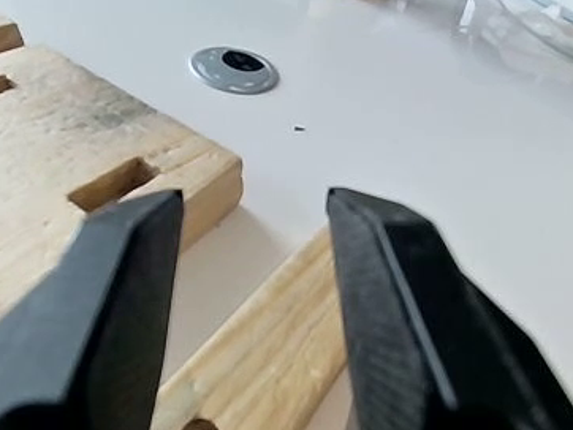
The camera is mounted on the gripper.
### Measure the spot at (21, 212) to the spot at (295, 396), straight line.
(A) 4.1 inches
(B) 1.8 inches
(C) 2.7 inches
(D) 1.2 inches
(A) 4.1 inches

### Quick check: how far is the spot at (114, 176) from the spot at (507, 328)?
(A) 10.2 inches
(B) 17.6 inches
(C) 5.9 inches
(C) 5.9 inches

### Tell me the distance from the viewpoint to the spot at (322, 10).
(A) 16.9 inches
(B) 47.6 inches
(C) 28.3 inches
(A) 16.9 inches

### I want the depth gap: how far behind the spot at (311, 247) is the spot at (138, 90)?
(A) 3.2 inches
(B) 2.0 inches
(A) 3.2 inches

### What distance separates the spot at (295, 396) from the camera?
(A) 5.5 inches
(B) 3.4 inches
(A) 5.5 inches

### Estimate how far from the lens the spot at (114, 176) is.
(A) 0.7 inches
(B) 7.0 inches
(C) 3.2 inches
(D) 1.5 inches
(B) 7.0 inches

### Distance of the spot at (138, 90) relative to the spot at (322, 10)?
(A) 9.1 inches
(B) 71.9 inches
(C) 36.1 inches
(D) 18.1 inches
(A) 9.1 inches

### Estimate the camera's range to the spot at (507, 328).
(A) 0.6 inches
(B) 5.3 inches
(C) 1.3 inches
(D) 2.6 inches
(D) 2.6 inches

